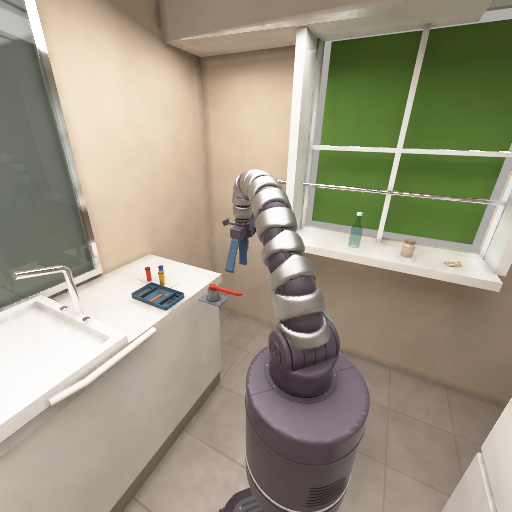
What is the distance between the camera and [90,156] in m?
1.377

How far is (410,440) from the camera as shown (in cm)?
161.2

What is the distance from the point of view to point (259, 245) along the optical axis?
2.286m

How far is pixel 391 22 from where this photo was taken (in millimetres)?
1286

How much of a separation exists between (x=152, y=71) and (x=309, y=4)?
956 millimetres

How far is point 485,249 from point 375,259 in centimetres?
64.6

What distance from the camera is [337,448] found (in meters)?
0.517

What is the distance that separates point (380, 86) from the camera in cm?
161.7

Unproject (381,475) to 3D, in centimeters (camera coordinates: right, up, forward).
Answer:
(68.8, -120.4, 144.1)

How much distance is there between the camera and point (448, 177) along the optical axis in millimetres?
1627

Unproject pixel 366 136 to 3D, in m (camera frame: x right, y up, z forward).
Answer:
(0.734, 0.794, 1.745)

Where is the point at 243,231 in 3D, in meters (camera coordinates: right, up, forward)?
(-0.052, 0.102, 1.092)

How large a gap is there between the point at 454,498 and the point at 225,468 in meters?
1.088

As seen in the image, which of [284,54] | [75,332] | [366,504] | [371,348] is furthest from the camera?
[371,348]

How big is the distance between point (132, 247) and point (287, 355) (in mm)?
1491

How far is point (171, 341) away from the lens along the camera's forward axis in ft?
4.387

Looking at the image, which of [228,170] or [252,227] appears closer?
[252,227]

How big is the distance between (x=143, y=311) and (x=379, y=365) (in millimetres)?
1886

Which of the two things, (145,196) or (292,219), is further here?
(145,196)

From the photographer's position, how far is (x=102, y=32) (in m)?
1.307

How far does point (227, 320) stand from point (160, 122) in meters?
1.801

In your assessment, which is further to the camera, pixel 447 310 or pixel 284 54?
pixel 447 310

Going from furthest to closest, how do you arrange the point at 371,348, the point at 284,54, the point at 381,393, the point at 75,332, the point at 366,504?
the point at 371,348
the point at 381,393
the point at 284,54
the point at 366,504
the point at 75,332
